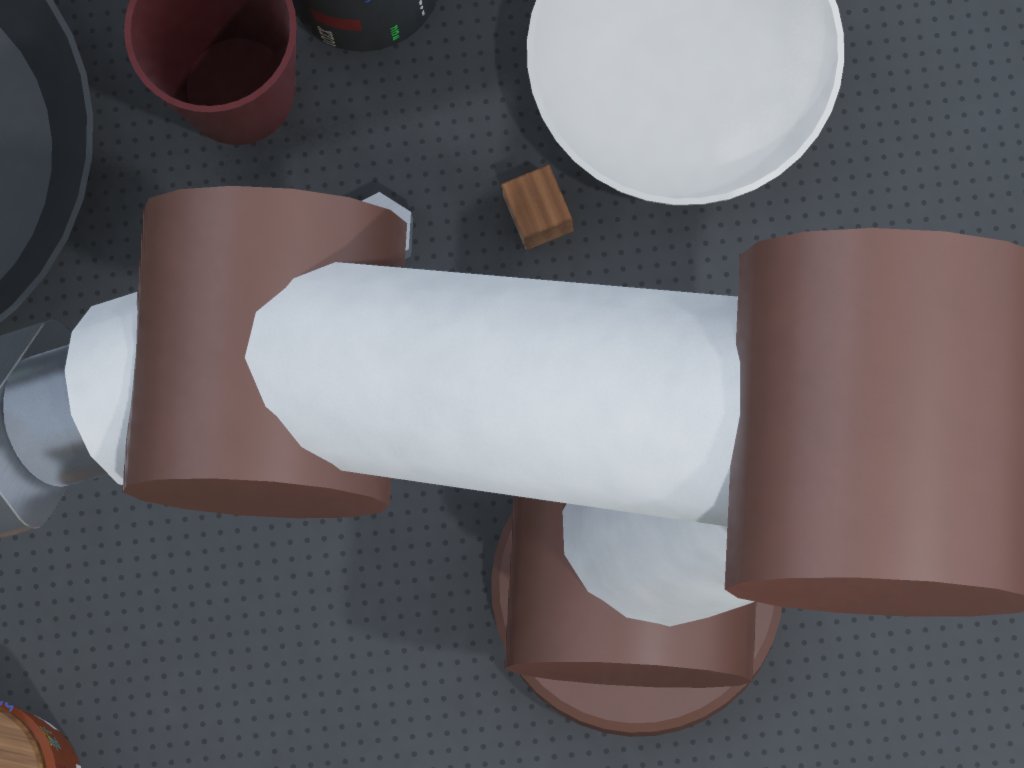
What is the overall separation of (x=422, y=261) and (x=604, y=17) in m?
0.150

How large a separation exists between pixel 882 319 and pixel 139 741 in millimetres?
661

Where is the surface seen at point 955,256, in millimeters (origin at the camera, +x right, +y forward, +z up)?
(143, 1139, 41)

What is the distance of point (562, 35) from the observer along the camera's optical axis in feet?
5.655

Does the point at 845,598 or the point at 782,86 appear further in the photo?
the point at 782,86

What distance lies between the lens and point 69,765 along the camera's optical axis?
1648mm

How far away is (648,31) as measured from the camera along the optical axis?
5.702 feet

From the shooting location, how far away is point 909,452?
1126 millimetres

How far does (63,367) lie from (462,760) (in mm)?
356

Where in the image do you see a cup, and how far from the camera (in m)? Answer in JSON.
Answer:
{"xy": [217, 62], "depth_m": 1.744}

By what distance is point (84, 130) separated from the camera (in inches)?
66.98

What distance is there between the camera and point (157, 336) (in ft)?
4.473

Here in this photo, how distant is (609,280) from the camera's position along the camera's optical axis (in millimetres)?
1721

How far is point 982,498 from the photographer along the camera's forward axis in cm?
113.0

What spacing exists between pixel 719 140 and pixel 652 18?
0.070 meters

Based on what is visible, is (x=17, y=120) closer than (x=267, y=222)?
No

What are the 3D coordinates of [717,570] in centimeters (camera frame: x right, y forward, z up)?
(7.6, 130.2, -6.9)
